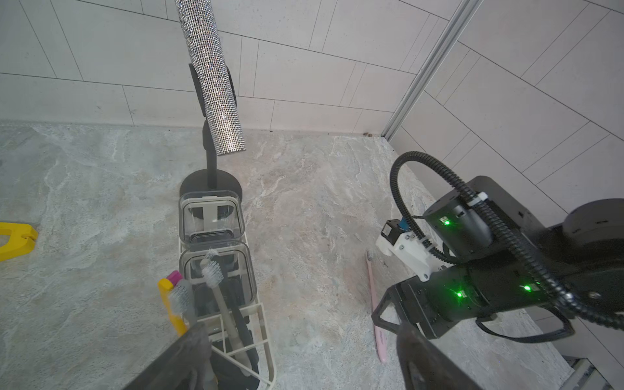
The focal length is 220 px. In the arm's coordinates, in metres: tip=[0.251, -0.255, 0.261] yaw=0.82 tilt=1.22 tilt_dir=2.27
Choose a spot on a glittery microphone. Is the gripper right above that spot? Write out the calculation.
Glittery microphone: at (196, 14)
Where the gripper would land: (244, 384)
Error right in the picture ≈ -0.126 m
Error up in the picture ≈ 0.271 m
Picture right, in the arm's axes = (cos(yaw), sin(yaw)) = (cos(0.82), sin(0.82)) = (0.682, 0.731)
Picture up, in the arm's axes = (-sin(yaw), cos(yaw)) = (-0.731, 0.682)
Move = error right × picture right + error up × picture up = -0.126 × (0.682, 0.731) + 0.271 × (-0.731, 0.682) = (-0.284, 0.093) m
New position = tip + move = (0.251, -0.255) + (-0.284, 0.093) = (-0.033, -0.162) m
Length of the move = √((-0.284)² + 0.093²) = 0.299 m
Lined up (within 0.02 m)? 0.299 ≥ 0.02, so no
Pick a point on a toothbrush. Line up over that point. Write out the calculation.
Toothbrush: at (380, 337)
Where the gripper would land: (244, 384)
Error right in the picture ≈ 0.208 m
Error up in the picture ≈ 0.060 m
Picture right, in the arm's axes = (cos(yaw), sin(yaw)) = (cos(0.82), sin(0.82)) = (0.682, 0.731)
Picture up, in the arm's axes = (-sin(yaw), cos(yaw)) = (-0.731, 0.682)
Move = error right × picture right + error up × picture up = 0.208 × (0.682, 0.731) + 0.060 × (-0.731, 0.682) = (0.098, 0.193) m
New position = tip + move = (0.251, -0.255) + (0.098, 0.193) = (0.349, -0.062) m
Length of the move = √(0.098² + 0.193²) = 0.216 m
Lined up to begin with (within 0.02 m)? 0.216 ≥ 0.02, so no
